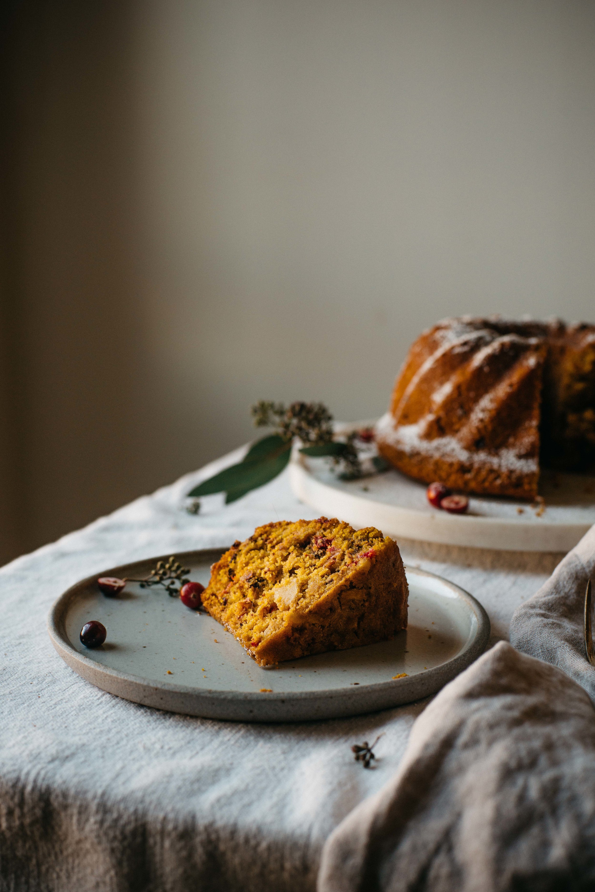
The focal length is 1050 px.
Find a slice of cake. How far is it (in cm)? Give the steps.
Pixel: (309, 589)
Endpoints: (203, 598), (405, 582)
Size in pixels = √((405 - 203)² + (598 - 582)²) = 203 px
Real size ≈ 9.4 cm
Distance = focal length × real size / size in pixels = 1050 × 9.4 / 203 = 48.6 cm
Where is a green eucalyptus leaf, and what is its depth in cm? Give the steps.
Pixel: (245, 474)
Endpoints: (190, 495), (290, 454)
Size in pixels = √((290 - 190)² + (495 - 454)²) = 108 px
Real size ≈ 7.3 cm
Distance = focal length × real size / size in pixels = 1050 × 7.3 / 108 = 71.0 cm
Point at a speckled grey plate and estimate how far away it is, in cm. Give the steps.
Pixel: (234, 681)
Endpoints: (52, 642), (476, 656)
Size in pixels = √((476 - 52)² + (656 - 642)²) = 424 px
Real size ≈ 19.1 cm
Distance = focal length × real size / size in pixels = 1050 × 19.1 / 424 = 47.3 cm
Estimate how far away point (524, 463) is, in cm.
70.3
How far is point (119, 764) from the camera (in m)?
0.415
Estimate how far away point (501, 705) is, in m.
0.398
